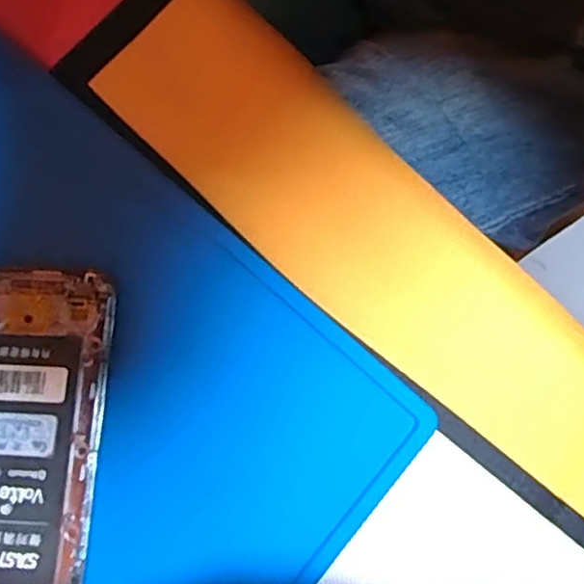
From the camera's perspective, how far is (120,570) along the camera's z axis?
204 millimetres

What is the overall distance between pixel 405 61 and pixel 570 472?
0.28 metres

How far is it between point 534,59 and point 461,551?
29.9 cm

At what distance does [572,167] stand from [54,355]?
0.34 metres

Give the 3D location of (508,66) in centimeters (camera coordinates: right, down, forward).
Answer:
(13.8, -14.5, 37.2)

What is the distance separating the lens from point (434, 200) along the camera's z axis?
0.22 metres

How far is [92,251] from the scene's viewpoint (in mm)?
213

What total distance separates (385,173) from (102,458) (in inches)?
5.24

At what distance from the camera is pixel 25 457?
20.5 cm

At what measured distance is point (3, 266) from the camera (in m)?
0.21

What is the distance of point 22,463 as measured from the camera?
0.20 m

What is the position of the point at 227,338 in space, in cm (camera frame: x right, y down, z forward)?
(-2.1, 1.3, 21.5)

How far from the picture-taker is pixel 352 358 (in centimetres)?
21.1

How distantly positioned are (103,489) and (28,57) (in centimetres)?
15.2

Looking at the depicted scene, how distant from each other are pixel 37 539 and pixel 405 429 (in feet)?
0.38

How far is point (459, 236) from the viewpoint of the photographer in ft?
0.72

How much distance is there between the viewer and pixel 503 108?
37.2 centimetres

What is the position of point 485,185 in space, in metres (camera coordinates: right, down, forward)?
(0.123, -0.070, 0.383)
